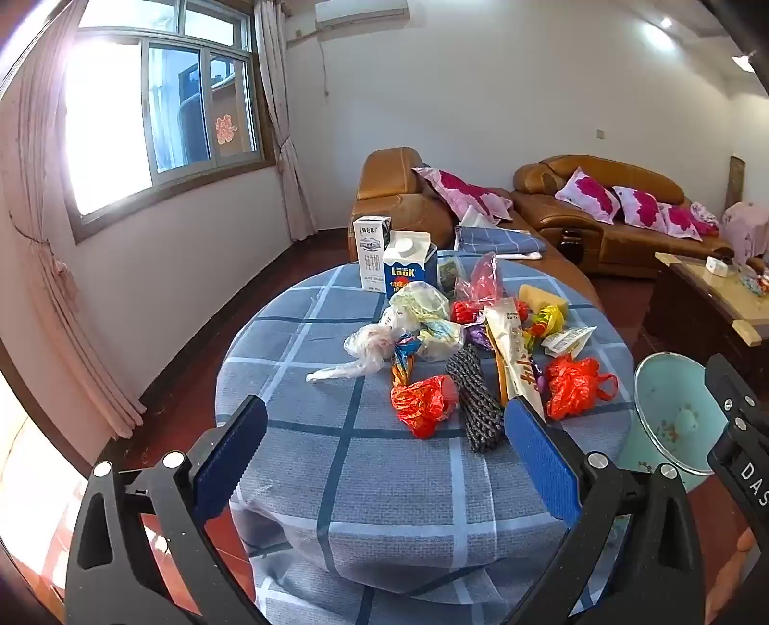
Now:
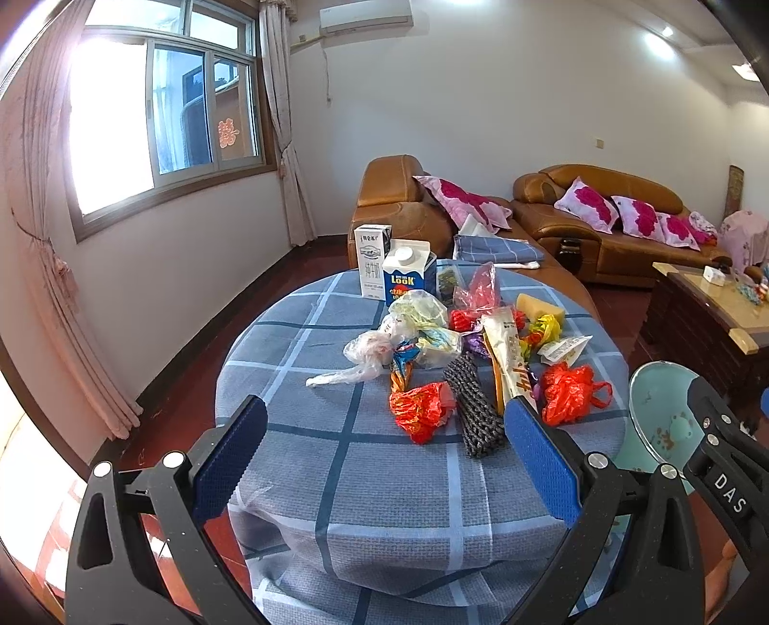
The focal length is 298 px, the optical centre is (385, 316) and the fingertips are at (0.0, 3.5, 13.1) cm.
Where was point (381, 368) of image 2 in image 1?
[383, 361]
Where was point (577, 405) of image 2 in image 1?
[582, 398]
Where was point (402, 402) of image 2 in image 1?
[404, 396]
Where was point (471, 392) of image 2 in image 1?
[474, 385]
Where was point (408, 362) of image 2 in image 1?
[409, 355]
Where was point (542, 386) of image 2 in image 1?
[546, 378]
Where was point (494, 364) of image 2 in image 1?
[497, 356]
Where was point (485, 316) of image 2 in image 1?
[487, 307]
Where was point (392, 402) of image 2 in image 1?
[394, 397]
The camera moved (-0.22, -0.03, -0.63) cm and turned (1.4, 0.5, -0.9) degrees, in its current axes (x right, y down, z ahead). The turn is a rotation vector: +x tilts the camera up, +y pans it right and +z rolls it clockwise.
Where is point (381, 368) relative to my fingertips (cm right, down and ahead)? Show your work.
Same point in image 1: (383, 361)
Lens distortion: small
Without the rotation = (383, 361) rotated by (-1.4, -0.5, 0.9) degrees = (380, 368)
Shift in x = 380 − 381 = -1 px, too small to triangulate
Depth by eye ≈ 34.8 cm
Right of the camera = (x − centre x) × depth ÷ focal length = (381 − 385) × 34.8 ÷ 298 = -0.5 cm
Down from the camera = (y − centre y) × depth ÷ focal length = (368 − 316) × 34.8 ÷ 298 = 6.1 cm
From the fingertips = (right, down, depth) − fingertips = (-0.5, 6.1, 34.8) − (0.0, 3.5, 13.1) = (-0.5, 2.6, 21.7) cm
Between the fingers? no
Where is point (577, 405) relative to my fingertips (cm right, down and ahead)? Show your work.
Same point in image 1: (582, 398)
Lens distortion: too large to triangulate
Depth by eye ≈ 23.4 cm
Right of the camera ≈ 18.6 cm
Down from the camera ≈ 8.6 cm
From the fingertips = (right, down, depth) − fingertips = (18.6, 8.6, 23.4) − (0.0, 3.5, 13.1) = (18.6, 5.1, 10.3) cm
Between the fingers? no
